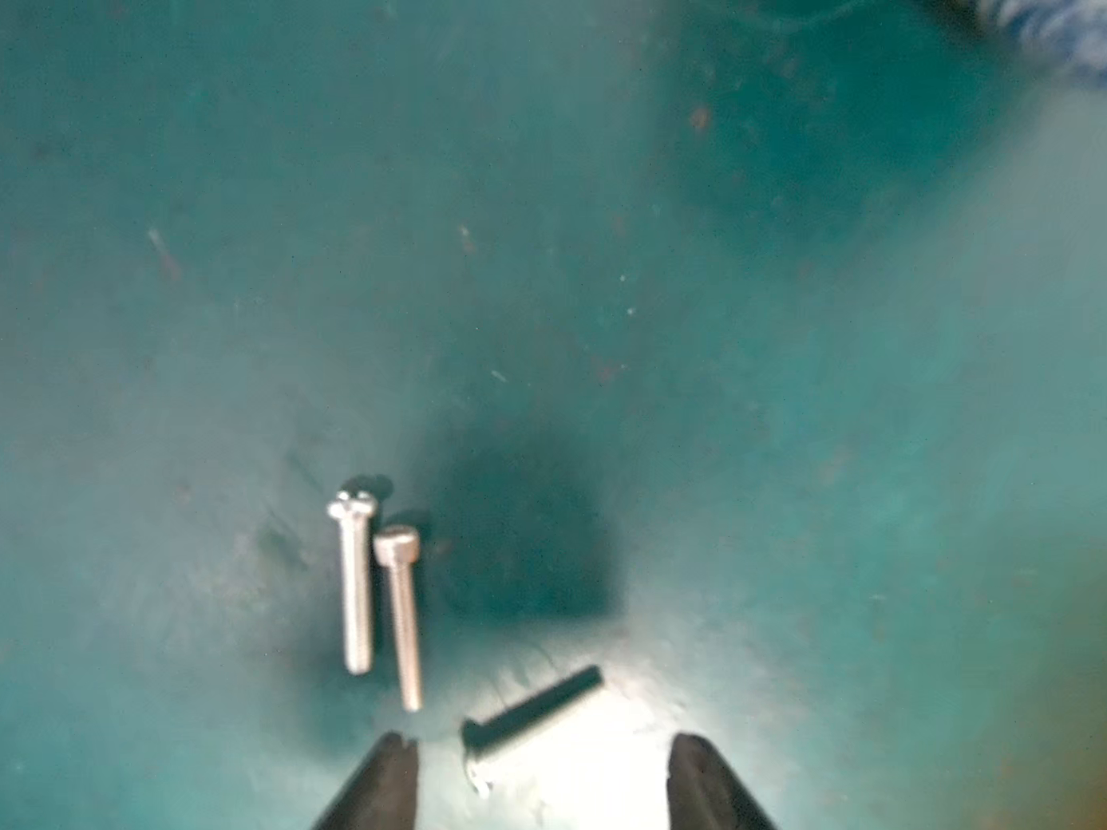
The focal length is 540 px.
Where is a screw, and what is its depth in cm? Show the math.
Position in the image: (396, 547)
Opposite edges: (396, 525), (399, 674)
Size in the image = sqrt((399 - 396)**2 + (674 - 525)**2) = 149 px
Physical size ~ 2.9 cm
Distance from the camera = focal length * physical size / size in the image = 540 * 2.9 / 149 = 10.5 cm
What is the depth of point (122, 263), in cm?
9.2
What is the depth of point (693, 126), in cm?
10.3
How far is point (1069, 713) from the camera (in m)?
0.136
